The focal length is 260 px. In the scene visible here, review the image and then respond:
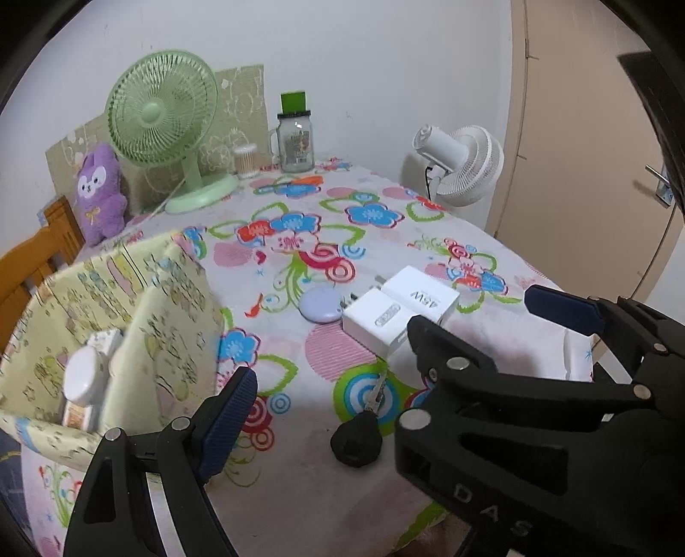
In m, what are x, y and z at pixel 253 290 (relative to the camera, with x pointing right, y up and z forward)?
(-0.092, 0.009, 0.252)

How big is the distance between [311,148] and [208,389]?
1.696ft

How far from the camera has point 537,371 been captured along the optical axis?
0.173 metres

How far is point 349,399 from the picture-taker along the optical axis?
172 millimetres

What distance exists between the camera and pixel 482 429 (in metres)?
0.056

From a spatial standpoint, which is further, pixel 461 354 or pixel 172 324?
pixel 172 324

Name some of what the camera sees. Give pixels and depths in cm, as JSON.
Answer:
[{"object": "yellow fabric bin", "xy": [171, 312], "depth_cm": 12.6}, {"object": "black key", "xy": [357, 436], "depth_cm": 14.9}]

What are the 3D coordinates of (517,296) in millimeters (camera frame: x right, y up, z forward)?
(183, 3, 236)

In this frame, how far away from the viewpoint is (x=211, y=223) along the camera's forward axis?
37.0 cm

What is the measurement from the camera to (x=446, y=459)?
5.0cm

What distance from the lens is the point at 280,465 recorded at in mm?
137

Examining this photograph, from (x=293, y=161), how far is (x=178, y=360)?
502 mm

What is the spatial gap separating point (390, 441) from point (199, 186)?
55.6cm

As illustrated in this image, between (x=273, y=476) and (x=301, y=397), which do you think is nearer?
(x=273, y=476)

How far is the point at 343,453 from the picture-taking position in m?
0.141

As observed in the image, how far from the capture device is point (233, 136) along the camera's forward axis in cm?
51.1

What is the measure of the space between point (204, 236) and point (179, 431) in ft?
1.108

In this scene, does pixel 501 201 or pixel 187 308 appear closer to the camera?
pixel 187 308
